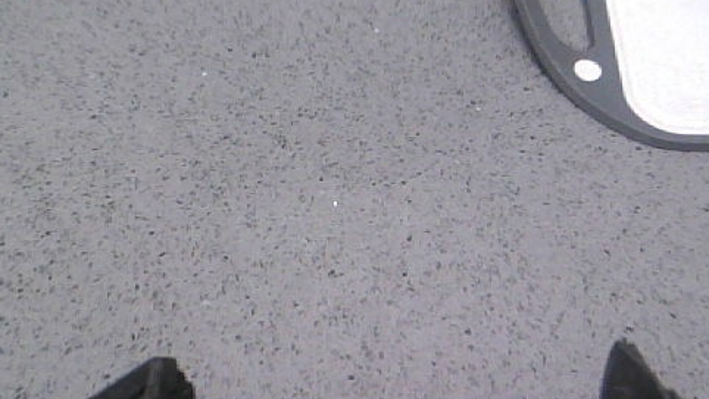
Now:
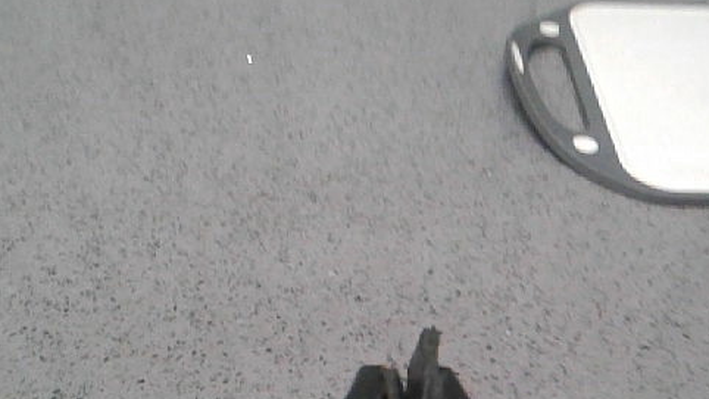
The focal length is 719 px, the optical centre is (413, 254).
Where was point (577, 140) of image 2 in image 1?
[578, 64]
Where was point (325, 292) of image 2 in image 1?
[297, 264]
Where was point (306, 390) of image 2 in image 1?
[278, 385]
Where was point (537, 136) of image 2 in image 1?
[533, 54]
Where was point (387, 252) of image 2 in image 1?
[363, 213]
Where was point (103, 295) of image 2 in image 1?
[60, 270]
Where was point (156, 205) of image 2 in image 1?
[110, 152]
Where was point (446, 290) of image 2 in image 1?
[426, 262]
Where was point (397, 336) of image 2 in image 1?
[373, 319]
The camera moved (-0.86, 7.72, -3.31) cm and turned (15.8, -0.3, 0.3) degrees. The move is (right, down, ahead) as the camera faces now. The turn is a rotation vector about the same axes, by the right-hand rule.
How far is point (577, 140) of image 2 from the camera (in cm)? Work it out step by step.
Match in image 1: (578, 64)
Lens distortion: small
With the camera's turn undone = (578, 64) rotated by (-15.8, 0.3, -0.3) degrees = (576, 266)
Parallax in y = 266 - 140 = 126 px
Pixels from centre = 266 - 254 = 12 px
Depth = (focal length * move down - pixels from centre * move ahead) / parallax = (719 * 7.72 - 12 * (-3.31)) / 126 = (5550.68 - (-39.72)) / 126 = 5590.4 / 126 = 44.4 cm
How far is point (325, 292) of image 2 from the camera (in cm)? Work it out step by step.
Match in image 1: (297, 264)
Lens distortion: small
With the camera's turn undone = (297, 264) rotated by (-15.8, 0.3, -0.3) degrees = (297, 469)
Parallax in y = 469 - 292 = 177 px
Pixels from centre = 469 - 254 = 215 px
Depth = (focal length * move down - pixels from centre * move ahead) / parallax = (719 * 7.72 - 215 * (-3.31)) / 177 = (5550.68 - (-711.65)) / 177 = 6262.33 / 177 = 35.4 cm
